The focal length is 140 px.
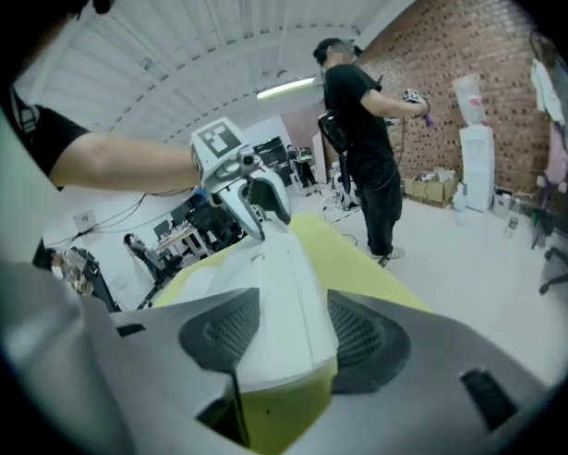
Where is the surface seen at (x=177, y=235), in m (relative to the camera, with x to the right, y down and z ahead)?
(-2.052, 0.161, 2.354)

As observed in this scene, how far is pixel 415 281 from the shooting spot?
2.384 feet

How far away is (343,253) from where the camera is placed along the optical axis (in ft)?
0.773

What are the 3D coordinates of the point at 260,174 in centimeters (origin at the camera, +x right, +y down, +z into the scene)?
(-4.1, -9.3, 23.5)

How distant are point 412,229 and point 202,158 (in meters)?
1.735

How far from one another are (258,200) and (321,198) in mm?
3185

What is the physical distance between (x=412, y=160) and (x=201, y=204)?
3.201m

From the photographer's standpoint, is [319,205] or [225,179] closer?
[225,179]

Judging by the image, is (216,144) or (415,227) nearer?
(216,144)

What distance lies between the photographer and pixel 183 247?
3.814m

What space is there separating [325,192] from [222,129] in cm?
362.0

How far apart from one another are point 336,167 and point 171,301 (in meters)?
4.275

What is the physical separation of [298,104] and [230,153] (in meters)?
4.297

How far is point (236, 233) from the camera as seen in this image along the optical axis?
2069mm

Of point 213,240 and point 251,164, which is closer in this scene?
point 251,164

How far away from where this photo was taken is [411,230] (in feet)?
3.695

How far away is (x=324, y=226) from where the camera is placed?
1.184ft

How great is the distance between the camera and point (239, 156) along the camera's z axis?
8.14 inches

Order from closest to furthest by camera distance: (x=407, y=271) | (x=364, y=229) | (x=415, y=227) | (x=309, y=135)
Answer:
(x=407, y=271), (x=415, y=227), (x=364, y=229), (x=309, y=135)

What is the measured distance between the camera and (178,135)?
2.588 m

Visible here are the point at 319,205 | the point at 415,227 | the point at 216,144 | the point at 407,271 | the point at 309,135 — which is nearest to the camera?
the point at 216,144

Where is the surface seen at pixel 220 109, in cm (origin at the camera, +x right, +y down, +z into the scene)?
(-150.2, -269.6, 248.8)

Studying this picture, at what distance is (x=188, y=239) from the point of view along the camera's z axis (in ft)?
10.658
